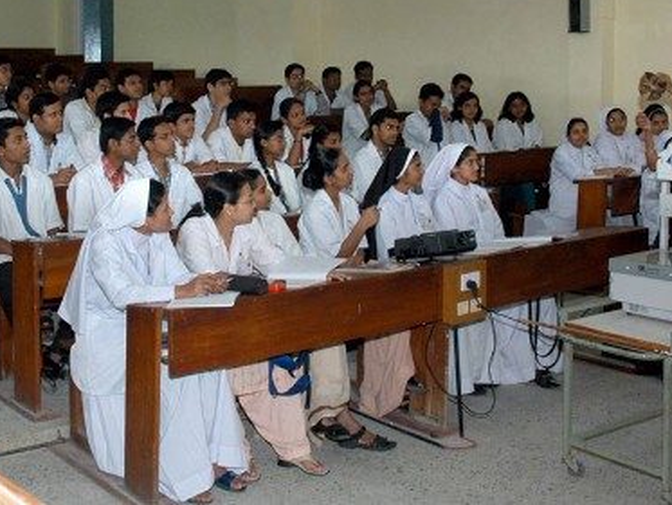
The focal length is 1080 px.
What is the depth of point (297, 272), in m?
4.31
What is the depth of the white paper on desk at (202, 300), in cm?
381.8
